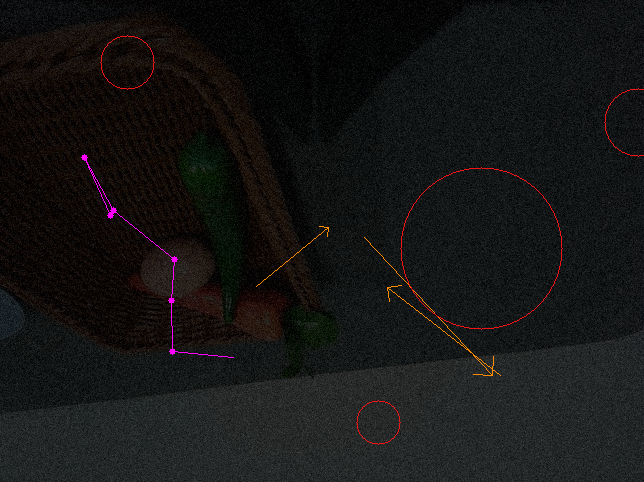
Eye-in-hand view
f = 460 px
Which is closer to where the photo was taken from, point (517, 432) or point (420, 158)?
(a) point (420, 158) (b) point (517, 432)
a
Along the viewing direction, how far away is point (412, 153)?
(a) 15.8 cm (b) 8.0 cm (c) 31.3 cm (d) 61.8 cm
c
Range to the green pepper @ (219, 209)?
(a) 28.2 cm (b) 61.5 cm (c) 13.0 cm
a
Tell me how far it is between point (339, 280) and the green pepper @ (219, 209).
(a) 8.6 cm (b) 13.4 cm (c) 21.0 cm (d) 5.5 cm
c
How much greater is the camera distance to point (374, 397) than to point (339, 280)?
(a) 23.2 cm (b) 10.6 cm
a
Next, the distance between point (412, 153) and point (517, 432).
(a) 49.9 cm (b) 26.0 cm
a
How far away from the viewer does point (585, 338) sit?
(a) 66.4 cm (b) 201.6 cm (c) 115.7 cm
a
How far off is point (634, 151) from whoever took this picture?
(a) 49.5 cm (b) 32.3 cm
b
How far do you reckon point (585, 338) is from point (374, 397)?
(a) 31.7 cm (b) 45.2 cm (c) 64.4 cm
a
